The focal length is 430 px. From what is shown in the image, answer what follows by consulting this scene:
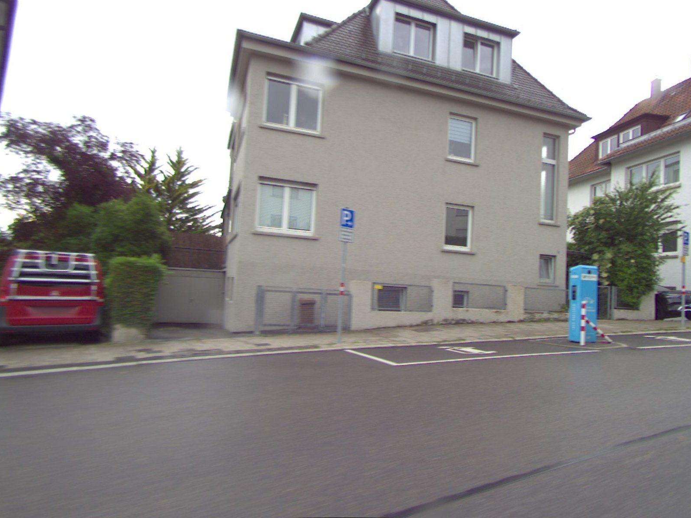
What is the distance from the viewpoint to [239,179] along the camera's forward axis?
39.8 ft

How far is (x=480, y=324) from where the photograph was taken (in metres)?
12.3

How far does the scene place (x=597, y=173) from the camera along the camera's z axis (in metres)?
24.7

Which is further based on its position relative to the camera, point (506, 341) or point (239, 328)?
point (239, 328)

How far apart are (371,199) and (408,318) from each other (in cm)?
378

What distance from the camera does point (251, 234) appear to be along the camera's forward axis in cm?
1226

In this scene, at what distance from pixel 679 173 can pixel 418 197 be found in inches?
513

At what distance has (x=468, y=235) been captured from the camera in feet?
48.6

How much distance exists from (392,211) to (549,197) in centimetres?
696

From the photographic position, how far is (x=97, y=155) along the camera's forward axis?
1624cm

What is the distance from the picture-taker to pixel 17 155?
18.2 m

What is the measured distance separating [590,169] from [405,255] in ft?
55.5

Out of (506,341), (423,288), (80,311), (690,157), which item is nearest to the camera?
(80,311)

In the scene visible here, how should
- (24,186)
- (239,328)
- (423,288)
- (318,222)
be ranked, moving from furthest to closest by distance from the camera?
(24,186) → (423,288) → (318,222) → (239,328)

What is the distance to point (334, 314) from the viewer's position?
13.0 m

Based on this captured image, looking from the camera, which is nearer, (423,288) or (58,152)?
(423,288)

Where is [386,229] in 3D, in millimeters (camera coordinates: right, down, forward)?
(1330, -914, 13684)

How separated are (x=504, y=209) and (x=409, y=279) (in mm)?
4479

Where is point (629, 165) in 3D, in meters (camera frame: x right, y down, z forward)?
(13.83, -4.39, 20.75)

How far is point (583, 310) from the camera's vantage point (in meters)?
10.2

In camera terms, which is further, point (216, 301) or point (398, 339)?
point (216, 301)

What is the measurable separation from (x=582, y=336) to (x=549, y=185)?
26.6 feet

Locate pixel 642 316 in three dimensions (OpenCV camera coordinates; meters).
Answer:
(10.90, 2.02, 15.57)
